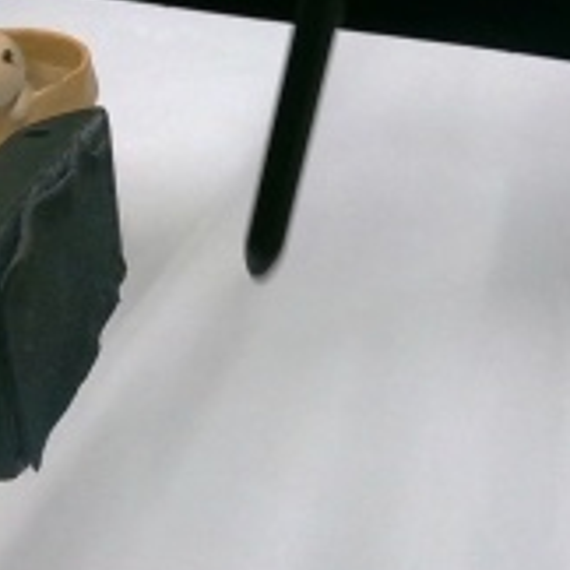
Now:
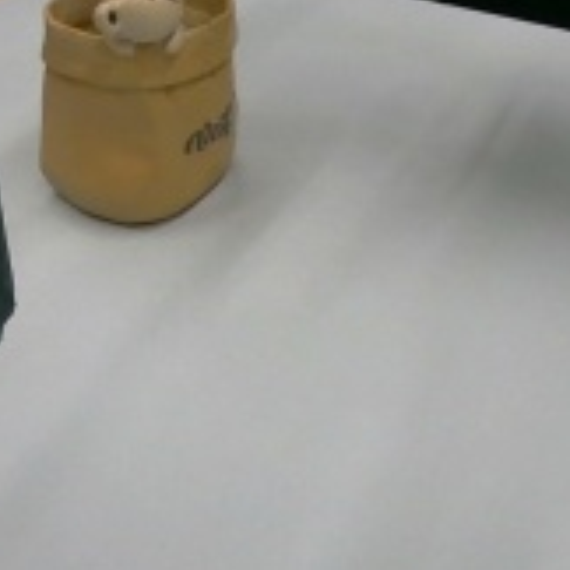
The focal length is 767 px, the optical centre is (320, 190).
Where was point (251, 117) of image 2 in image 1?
[132, 170]
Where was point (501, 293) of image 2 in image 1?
[397, 332]
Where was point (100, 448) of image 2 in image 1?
out of view
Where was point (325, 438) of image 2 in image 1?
[214, 519]
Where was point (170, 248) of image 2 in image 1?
hidden
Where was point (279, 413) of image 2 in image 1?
[164, 498]
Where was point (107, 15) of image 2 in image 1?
out of view
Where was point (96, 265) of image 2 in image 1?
out of view
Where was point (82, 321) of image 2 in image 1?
out of view
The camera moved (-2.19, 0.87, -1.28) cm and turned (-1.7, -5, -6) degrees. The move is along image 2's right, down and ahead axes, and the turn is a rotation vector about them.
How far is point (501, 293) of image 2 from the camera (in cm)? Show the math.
Same point in image 1: (397, 332)
Lens distortion: small
Corrected for the turn = (397, 332) rotated by (1.7, 5, 6) degrees = (450, 321)
Parallax in x = 450 - 501 = -51 px
Pixels from centre = 450 - 320 = 130 px
Depth = (focal length * move right - pixels from centre * move ahead) / parallax = (767 * (-2.19) - 130 * (-1.28)) / (-51) = (-1679.73 - (-166.4)) / (-51) = -1513.33 / (-51) = 29.7 cm
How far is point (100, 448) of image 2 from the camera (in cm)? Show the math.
Same point in image 1: out of view, so can't triangulate
Depth by eye ≈ 22.3 cm
